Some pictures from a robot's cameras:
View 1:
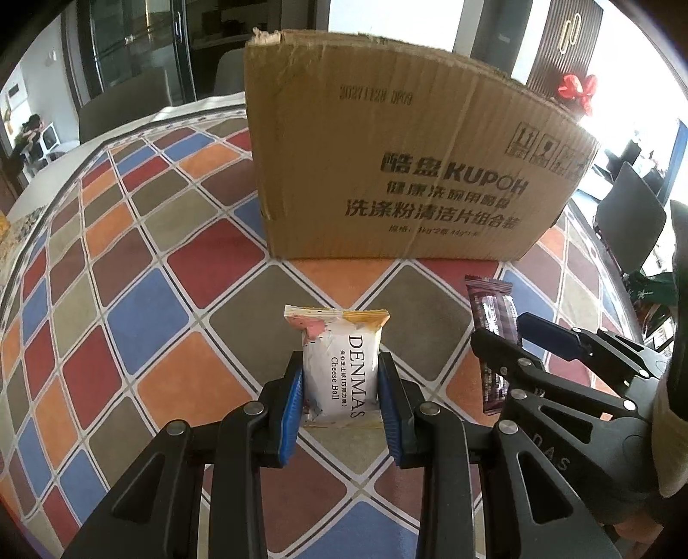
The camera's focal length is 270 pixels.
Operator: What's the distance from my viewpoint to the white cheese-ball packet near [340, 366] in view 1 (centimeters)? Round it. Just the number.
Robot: 11
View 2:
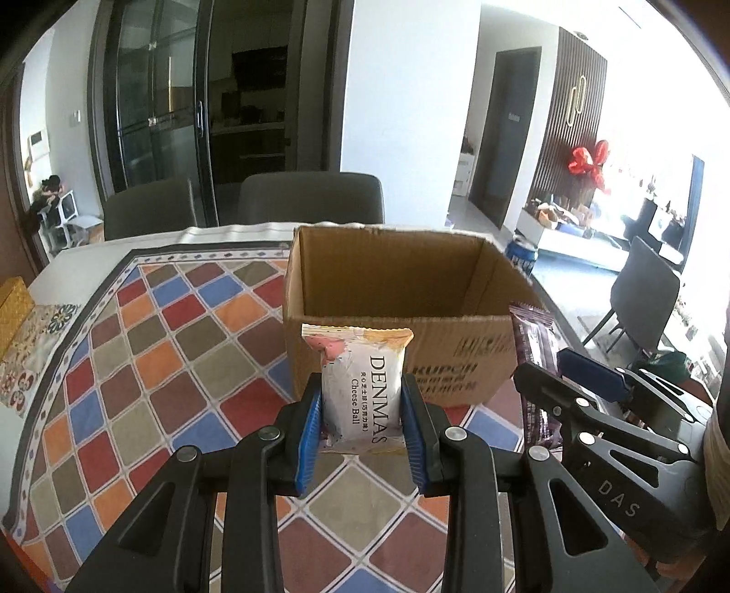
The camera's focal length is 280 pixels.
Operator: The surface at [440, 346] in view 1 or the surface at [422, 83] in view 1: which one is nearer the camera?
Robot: surface at [422, 83] in view 1
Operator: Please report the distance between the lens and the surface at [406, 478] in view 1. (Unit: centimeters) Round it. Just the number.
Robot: 12
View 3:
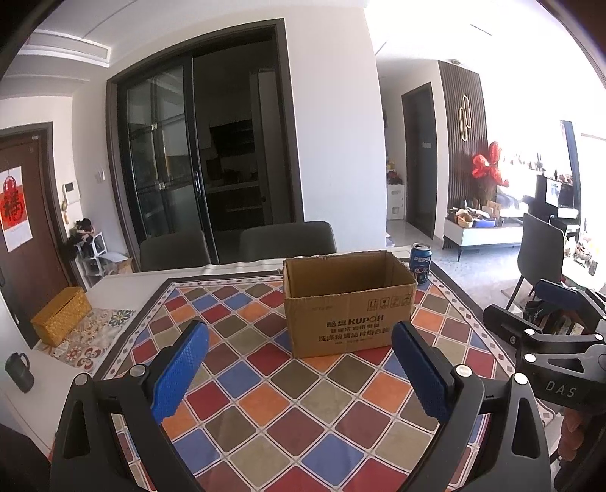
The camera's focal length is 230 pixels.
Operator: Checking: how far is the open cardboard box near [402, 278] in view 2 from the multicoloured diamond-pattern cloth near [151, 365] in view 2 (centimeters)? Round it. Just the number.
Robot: 36
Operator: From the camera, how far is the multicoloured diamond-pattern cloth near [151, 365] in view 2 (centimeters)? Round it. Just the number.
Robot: 30
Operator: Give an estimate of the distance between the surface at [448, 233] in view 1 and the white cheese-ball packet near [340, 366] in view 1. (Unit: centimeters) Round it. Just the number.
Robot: 13
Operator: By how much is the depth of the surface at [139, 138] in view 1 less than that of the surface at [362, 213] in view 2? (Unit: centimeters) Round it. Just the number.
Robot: 34
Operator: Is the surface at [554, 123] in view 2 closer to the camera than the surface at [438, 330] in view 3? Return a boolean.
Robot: False
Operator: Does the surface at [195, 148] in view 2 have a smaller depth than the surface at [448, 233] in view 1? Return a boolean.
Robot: False
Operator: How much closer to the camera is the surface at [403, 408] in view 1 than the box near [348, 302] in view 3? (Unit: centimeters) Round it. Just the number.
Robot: 28
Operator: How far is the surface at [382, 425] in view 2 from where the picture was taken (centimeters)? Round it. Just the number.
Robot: 11
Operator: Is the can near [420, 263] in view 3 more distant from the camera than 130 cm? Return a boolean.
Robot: False
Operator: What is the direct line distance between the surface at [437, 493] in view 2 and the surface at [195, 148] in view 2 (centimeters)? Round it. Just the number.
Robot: 170
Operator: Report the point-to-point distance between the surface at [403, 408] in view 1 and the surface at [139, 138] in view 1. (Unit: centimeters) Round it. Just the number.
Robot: 58
